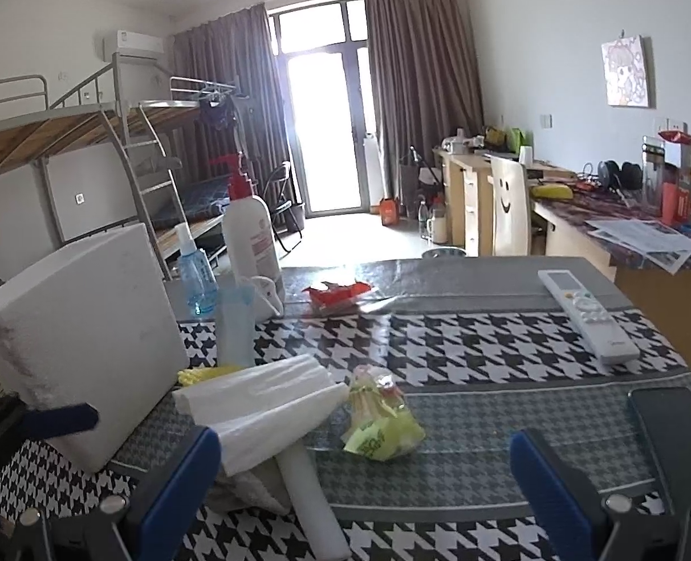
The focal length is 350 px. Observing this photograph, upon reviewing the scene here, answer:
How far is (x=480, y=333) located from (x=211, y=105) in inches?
121.52

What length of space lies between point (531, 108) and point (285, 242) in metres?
2.44

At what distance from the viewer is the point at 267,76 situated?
3340 millimetres

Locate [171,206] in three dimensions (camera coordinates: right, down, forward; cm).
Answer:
(-177.0, -80.5, 322.6)

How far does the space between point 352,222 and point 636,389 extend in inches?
140.46

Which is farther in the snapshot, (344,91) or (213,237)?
(344,91)

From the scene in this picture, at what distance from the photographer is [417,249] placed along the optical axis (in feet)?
8.95

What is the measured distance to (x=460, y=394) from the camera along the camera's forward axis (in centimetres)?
25.7

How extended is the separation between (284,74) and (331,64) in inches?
21.17

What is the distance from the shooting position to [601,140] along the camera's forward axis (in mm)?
1190

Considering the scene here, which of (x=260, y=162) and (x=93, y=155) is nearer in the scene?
(x=93, y=155)

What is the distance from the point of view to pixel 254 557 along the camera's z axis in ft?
0.49

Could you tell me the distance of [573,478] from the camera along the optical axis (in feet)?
0.21

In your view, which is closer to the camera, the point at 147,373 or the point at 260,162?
the point at 147,373

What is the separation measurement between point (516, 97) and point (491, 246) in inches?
55.47

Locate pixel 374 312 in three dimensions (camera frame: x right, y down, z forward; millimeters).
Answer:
(33, 37, 395)

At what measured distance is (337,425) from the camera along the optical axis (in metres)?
0.25

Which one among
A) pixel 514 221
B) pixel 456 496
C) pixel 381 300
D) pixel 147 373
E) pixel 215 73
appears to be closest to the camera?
pixel 456 496

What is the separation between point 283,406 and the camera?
214 mm

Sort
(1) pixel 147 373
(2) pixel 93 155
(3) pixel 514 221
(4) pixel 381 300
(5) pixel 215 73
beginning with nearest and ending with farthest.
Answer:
1. (1) pixel 147 373
2. (4) pixel 381 300
3. (3) pixel 514 221
4. (2) pixel 93 155
5. (5) pixel 215 73

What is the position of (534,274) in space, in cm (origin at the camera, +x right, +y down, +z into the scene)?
(26.0, -1.5, 43.6)

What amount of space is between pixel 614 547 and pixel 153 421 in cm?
33.7

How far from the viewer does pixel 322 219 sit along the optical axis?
3992 millimetres
